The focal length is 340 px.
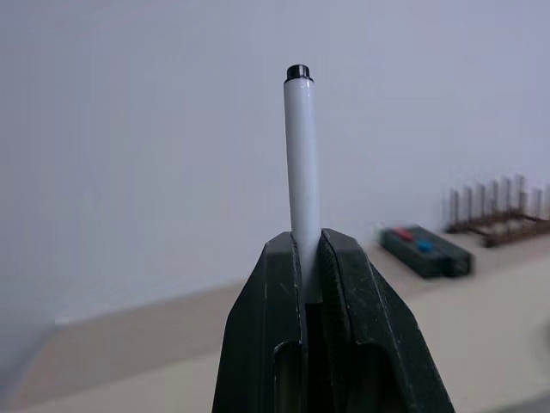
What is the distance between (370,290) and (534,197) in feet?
3.191

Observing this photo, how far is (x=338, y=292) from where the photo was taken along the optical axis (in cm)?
6.8

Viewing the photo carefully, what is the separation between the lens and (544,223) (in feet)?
2.286

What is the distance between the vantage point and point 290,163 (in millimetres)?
95

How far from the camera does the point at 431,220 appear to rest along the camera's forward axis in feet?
2.471

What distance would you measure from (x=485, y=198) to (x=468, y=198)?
4.6 cm

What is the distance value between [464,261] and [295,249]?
22.38 inches

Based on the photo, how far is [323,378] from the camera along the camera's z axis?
7.2 cm

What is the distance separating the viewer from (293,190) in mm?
94

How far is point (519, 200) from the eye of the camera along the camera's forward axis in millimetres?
798

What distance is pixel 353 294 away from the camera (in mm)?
66

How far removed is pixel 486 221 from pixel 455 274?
10.44 inches

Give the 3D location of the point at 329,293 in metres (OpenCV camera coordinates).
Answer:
(0.012, 0.018, 0.072)

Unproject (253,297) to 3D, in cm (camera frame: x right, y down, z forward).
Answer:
(-0.4, 1.8, 6.9)

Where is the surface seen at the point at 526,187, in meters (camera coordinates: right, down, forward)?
(0.604, -0.051, 0.802)

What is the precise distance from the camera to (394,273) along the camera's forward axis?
2.019 ft
